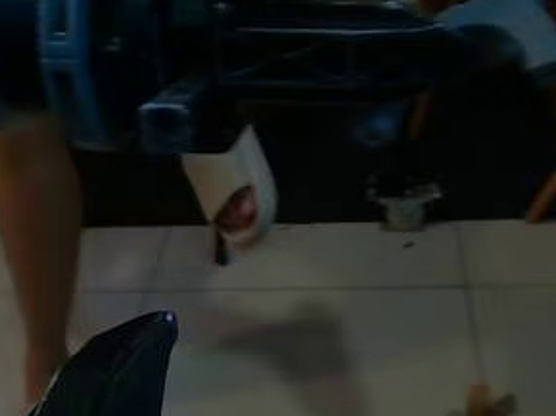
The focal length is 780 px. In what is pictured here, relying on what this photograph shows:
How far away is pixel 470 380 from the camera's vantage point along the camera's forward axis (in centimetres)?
111.4

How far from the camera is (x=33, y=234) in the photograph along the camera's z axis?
1.03 m

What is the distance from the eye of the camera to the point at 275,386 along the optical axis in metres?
1.15

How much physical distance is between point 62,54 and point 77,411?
0.14 m

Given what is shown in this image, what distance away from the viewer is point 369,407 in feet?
3.60

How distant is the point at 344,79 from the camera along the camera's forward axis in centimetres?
20.4

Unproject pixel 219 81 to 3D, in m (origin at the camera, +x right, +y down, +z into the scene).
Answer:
(-0.016, -0.034, 0.213)

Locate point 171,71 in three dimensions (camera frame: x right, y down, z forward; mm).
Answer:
(-28, -37, 215)

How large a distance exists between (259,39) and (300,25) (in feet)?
0.04

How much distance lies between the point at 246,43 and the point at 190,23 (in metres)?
0.02

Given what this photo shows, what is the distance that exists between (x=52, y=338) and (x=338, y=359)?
40.9 centimetres

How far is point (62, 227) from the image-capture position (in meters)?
1.05

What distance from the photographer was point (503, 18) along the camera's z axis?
0.20m

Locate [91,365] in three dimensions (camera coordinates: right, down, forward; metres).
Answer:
(-0.021, 0.018, 0.090)

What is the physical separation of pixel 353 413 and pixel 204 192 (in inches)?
15.25

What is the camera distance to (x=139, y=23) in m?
0.21

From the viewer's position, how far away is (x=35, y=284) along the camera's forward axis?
1.06m
